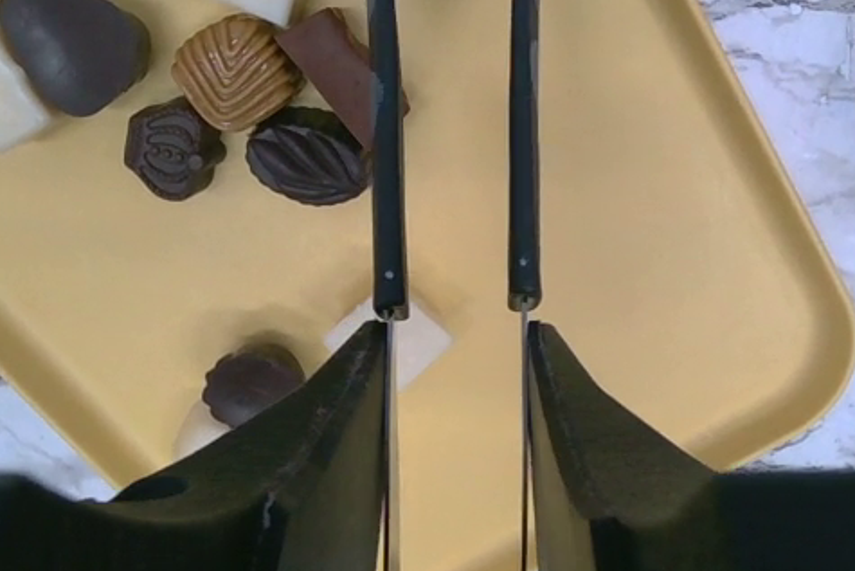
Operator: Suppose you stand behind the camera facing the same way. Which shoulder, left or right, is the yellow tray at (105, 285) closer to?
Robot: Left.
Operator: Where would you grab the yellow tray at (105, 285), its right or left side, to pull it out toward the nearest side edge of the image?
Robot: Left.
